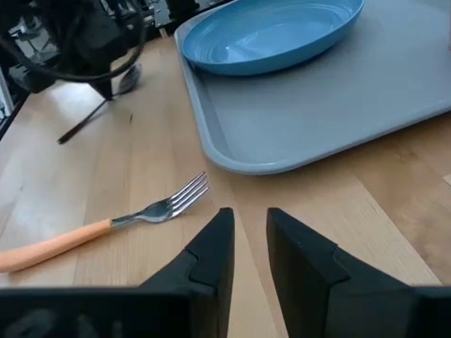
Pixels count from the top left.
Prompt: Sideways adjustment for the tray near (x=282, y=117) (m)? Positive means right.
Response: 0.046

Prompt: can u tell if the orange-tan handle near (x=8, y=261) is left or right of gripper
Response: left

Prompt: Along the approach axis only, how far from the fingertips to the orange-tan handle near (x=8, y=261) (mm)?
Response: 121

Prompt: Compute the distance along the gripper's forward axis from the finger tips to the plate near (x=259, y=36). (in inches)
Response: 16.1

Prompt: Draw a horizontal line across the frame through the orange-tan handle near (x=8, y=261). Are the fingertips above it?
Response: yes

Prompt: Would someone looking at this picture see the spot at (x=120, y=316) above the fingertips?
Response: no

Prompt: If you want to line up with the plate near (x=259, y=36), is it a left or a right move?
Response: right

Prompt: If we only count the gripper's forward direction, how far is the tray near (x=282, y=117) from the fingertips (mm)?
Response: 215

